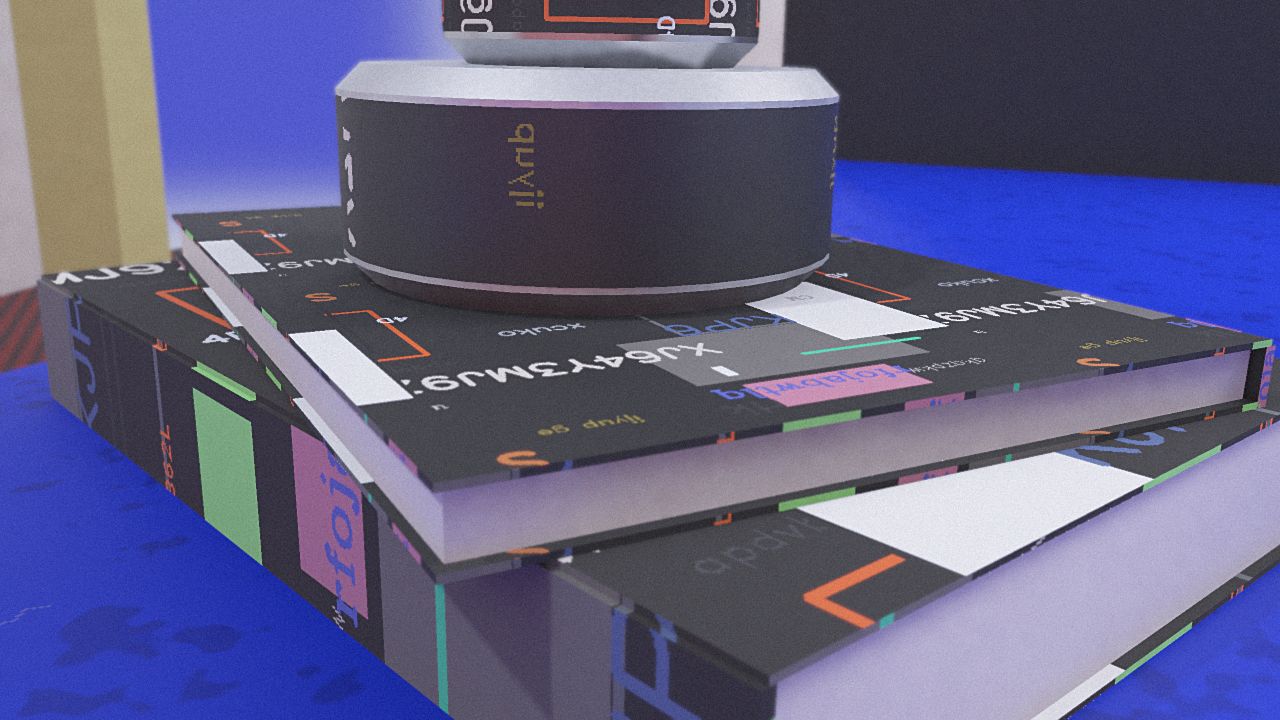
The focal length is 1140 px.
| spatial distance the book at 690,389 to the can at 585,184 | 40 millimeters. |
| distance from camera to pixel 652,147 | 158 millimeters. |
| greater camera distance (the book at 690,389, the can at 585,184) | The can. |
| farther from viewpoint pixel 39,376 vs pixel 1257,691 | Pixel 39,376. |
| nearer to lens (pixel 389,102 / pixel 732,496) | Pixel 732,496. |
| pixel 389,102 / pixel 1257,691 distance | 139 millimeters. |
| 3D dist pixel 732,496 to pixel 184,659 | 74 millimeters. |
